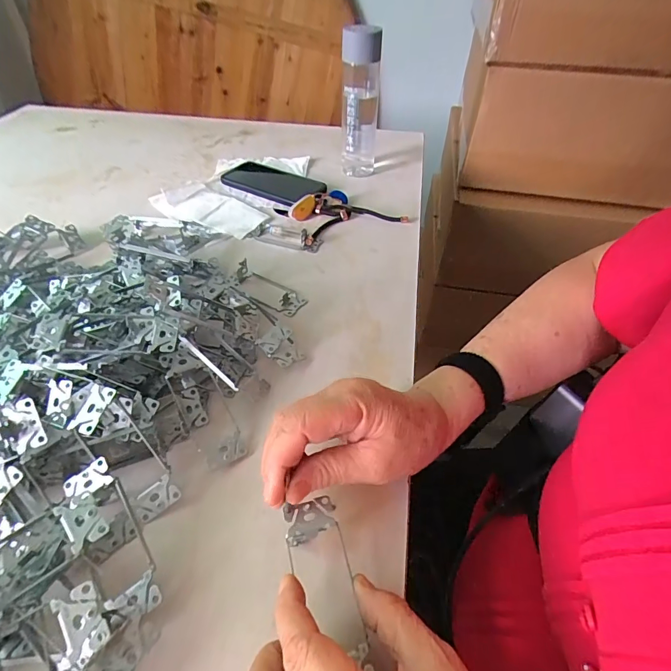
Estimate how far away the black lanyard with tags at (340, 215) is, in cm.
58.4
